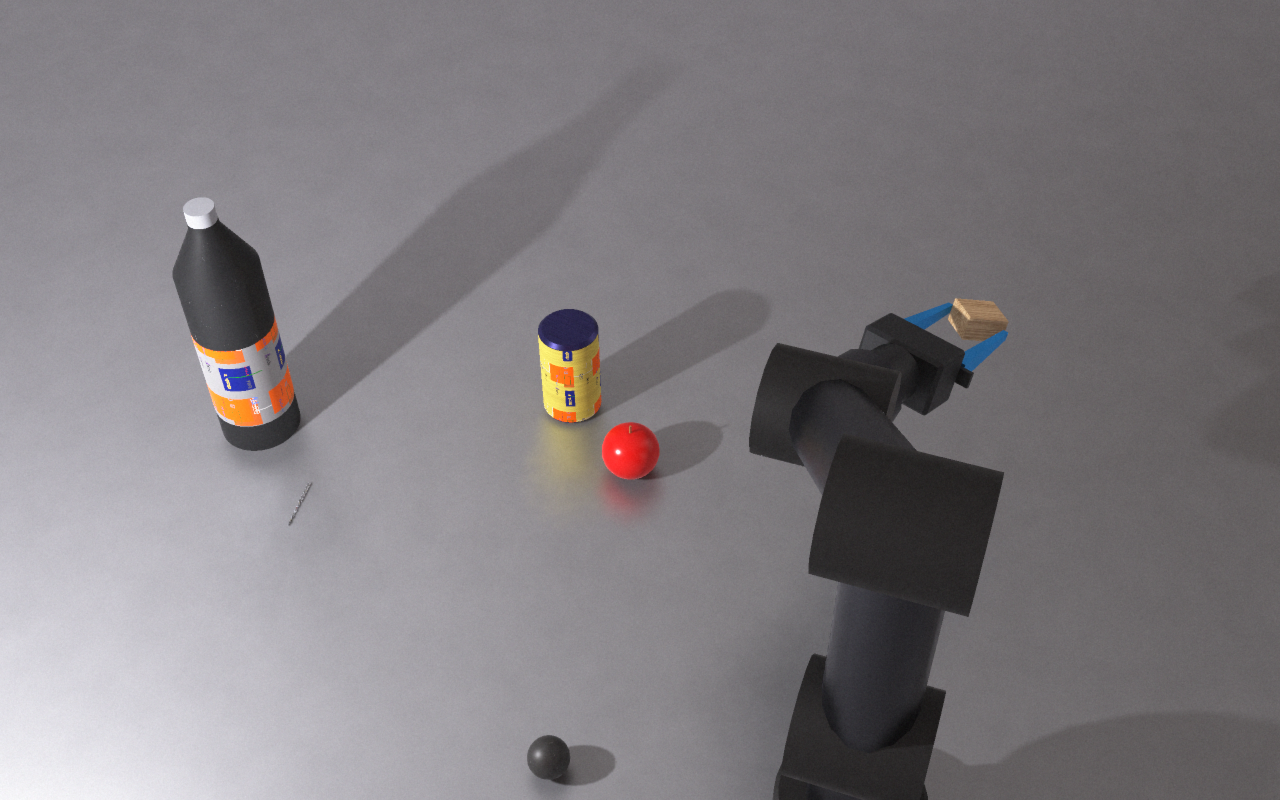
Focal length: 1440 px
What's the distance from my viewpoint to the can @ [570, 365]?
around 1.56 m
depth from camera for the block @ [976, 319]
around 1.49 m
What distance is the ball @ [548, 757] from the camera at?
around 1.30 m
